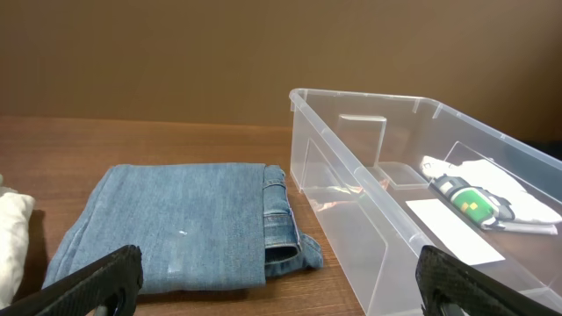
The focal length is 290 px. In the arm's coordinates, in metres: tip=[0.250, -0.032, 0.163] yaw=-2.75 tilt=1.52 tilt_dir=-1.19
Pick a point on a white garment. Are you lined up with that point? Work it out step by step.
White garment: at (16, 203)
Going straight down, the gripper lands: below the image
Error right in the image ≈ -0.261 m
Error up in the image ≈ 0.169 m
Image right, in the arm's axes = (cos(yaw), sin(yaw)) = (cos(-2.75), sin(-2.75)) = (-0.924, -0.382)
Image up, in the arm's axes = (-sin(yaw), cos(yaw)) = (0.382, -0.924)
Move = error right * image right + error up * image up = -0.261 * (-0.924, -0.382) + 0.169 * (0.382, -0.924) = (0.306, -0.056) m
Goal = tip + move = (0.250, -0.032) + (0.306, -0.056) = (0.556, -0.088) m
Distance to move = sqrt(0.306^2 + (-0.056)^2) = 0.311 m
Lined up (within 0.02 m)? 0.311 >= 0.02, so no
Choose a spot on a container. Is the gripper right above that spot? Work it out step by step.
Container: at (365, 134)
Going straight down, the gripper lands: below the image
Error right in the image ≈ 0.162 m
Error up in the image ≈ 0.383 m
Image right, in the arm's axes = (cos(yaw), sin(yaw)) = (cos(-2.75), sin(-2.75)) = (-0.924, -0.382)
Image up, in the arm's axes = (-sin(yaw), cos(yaw)) = (0.382, -0.924)
Move = error right * image right + error up * image up = 0.162 * (-0.924, -0.382) + 0.383 * (0.382, -0.924) = (-0.003, -0.416) m
Goal = tip + move = (0.250, -0.032) + (-0.003, -0.416) = (0.247, -0.448) m
Distance to move = sqrt((-0.003)^2 + (-0.416)^2) = 0.416 m
Lined up (within 0.02 m)? 0.416 >= 0.02, so no
